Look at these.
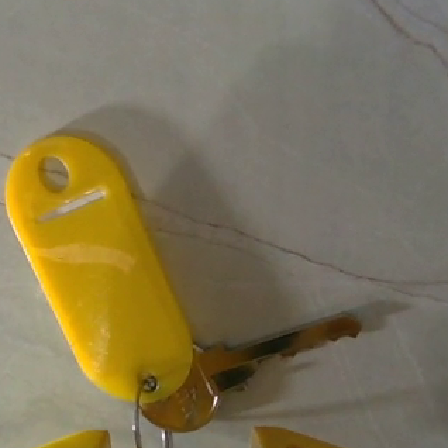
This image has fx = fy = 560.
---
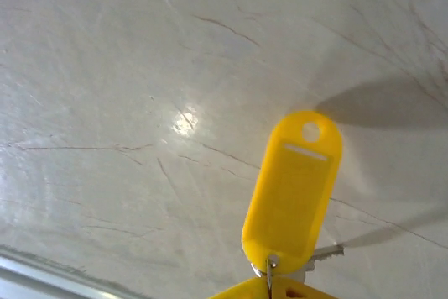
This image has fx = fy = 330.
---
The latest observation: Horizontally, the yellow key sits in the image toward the right.
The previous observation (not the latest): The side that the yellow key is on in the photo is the left.
